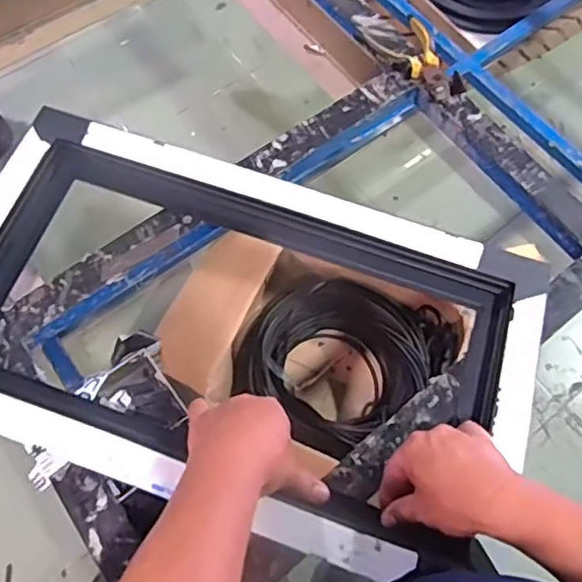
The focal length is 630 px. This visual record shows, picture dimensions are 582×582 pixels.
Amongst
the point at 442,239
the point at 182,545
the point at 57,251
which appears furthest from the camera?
the point at 57,251

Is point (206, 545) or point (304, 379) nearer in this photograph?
point (206, 545)

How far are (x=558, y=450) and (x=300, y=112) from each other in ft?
3.703

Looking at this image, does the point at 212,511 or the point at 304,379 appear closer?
the point at 212,511

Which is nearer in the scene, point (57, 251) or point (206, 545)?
point (206, 545)

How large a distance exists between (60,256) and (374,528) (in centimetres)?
118.6

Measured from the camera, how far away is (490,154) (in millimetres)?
793

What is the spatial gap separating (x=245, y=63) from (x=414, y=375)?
1.071 metres

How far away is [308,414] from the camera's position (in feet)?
4.513

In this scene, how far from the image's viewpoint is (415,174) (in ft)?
5.411

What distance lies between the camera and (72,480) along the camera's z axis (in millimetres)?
617

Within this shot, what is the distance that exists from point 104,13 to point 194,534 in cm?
87.5

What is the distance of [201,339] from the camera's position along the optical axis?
1.304m

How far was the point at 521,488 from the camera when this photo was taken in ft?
1.654

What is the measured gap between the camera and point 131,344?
2.308 ft

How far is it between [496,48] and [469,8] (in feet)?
0.721

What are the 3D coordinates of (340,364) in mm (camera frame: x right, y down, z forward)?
(115, 168, 1539)

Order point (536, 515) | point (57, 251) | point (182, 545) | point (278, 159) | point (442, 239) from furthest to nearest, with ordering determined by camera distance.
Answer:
1. point (57, 251)
2. point (278, 159)
3. point (442, 239)
4. point (536, 515)
5. point (182, 545)

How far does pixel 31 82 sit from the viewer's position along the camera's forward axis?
68.44 inches

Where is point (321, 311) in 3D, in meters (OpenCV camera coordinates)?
(0.067, 0.038, 1.430)

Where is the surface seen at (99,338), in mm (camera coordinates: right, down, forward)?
(-464, 107, 1532)

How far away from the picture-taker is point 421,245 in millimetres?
678

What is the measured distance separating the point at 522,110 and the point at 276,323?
84.8cm
